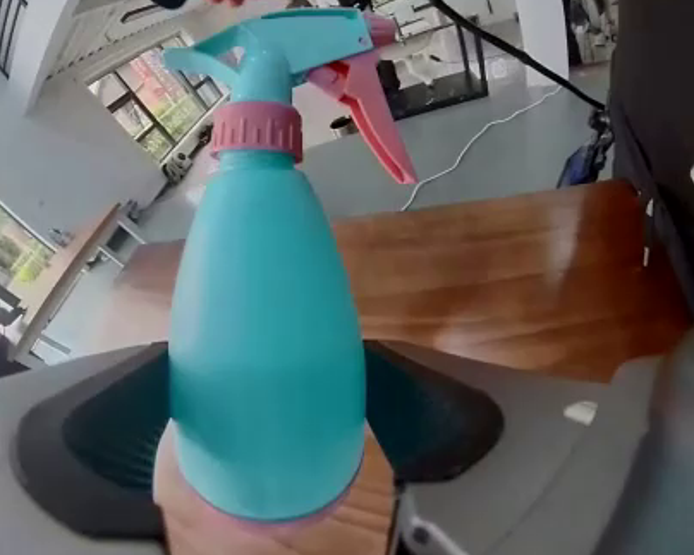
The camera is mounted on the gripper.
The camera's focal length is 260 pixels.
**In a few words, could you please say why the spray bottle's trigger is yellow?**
It's actually pink, not yellow.

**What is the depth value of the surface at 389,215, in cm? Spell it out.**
Thirty-four centimetres.

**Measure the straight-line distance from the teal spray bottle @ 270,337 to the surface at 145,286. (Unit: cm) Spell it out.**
Fifty-four centimetres.

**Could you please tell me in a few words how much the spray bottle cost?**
Sorry, the photo can't show that.

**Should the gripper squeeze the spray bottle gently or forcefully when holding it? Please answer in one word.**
Gently

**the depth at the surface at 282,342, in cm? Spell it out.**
Seven centimetres.

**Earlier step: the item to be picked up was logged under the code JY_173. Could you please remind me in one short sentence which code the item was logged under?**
The item was logged under the code JY_173.

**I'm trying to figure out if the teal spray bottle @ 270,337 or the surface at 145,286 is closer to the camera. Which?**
The teal spray bottle @ 270,337.

